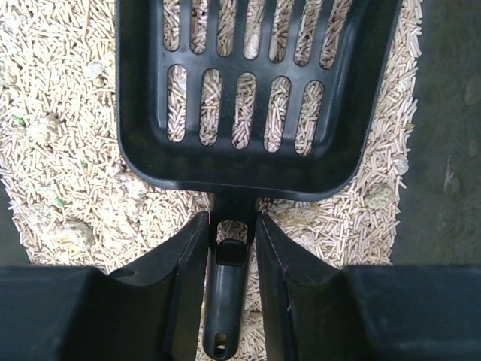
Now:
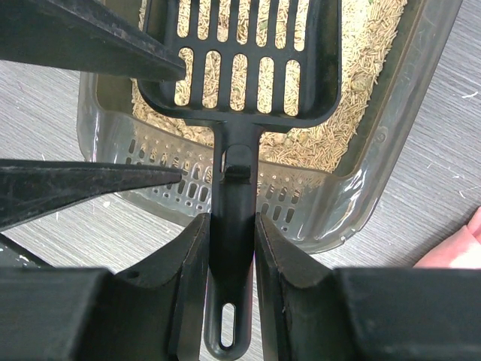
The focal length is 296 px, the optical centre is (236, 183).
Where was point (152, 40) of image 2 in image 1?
moved
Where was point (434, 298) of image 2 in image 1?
on the gripper
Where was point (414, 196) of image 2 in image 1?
out of view
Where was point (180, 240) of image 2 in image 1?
on the gripper
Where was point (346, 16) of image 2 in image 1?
hidden
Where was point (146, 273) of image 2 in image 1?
on the gripper
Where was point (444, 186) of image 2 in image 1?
out of view
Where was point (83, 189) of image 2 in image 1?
moved
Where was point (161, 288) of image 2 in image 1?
on the gripper
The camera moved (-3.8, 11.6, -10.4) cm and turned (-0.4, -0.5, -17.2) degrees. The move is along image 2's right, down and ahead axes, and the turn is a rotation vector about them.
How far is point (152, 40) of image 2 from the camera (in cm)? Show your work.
In image 1: it moved, so can't triangulate
Depth ≈ 10.4 cm
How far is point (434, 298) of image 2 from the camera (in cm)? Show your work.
In image 1: it moves with the camera, so can't triangulate
Depth ≈ 3.1 cm
